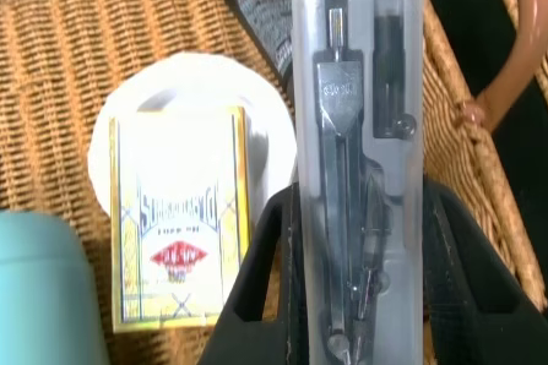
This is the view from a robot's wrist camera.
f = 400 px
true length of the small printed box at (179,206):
9.5 cm.
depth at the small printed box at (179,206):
17.5 cm.
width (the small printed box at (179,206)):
6.0 cm.
